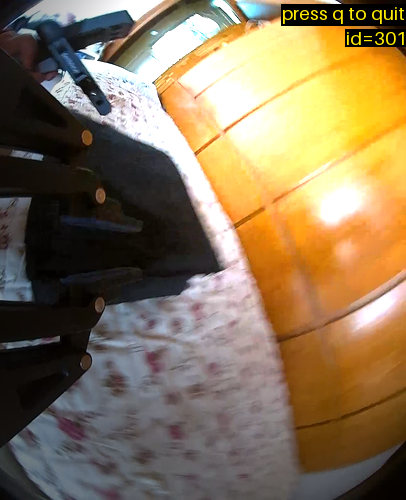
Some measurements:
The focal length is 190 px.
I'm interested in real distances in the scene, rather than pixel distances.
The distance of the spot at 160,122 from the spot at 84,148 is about seven hundred forty-eight millimetres.
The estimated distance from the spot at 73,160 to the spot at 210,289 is three hundred twenty-two millimetres.
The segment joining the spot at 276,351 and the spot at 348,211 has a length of four hundred fifty-five millimetres.
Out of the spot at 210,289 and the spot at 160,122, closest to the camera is the spot at 210,289.
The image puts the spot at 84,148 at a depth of sixty-seven millimetres.
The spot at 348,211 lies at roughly three hundred ninety-two millimetres from the camera.
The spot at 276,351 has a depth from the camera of four hundred sixty-five millimetres.
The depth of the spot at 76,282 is sixty-nine millimetres.
